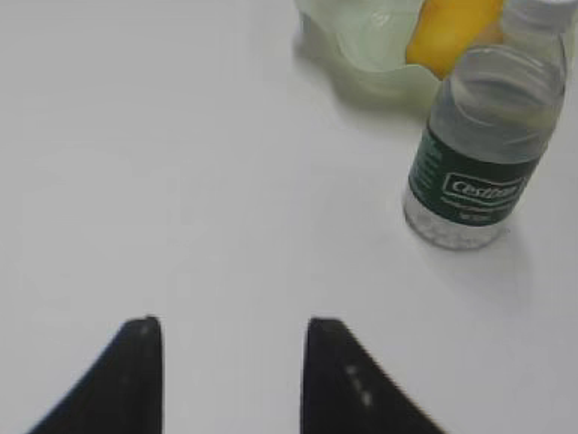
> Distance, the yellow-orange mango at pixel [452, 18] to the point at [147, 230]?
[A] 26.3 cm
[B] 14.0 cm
A
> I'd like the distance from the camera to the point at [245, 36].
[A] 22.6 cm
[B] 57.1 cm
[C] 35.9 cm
B
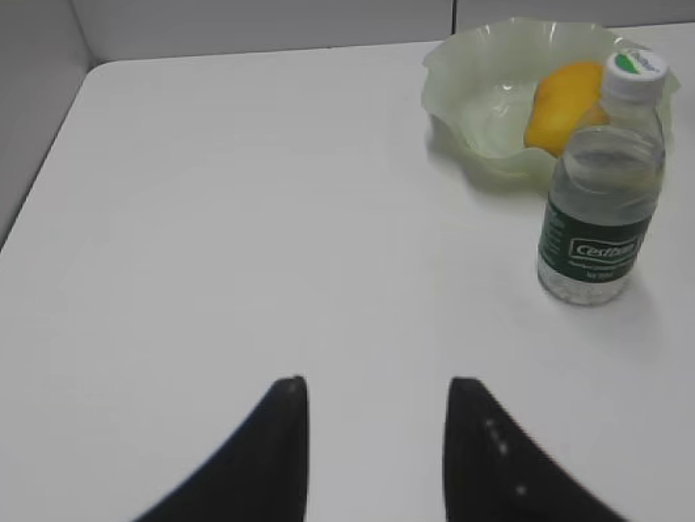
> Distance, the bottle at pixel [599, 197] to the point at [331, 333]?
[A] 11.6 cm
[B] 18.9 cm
B
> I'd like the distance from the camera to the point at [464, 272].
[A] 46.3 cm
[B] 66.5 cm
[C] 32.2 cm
A
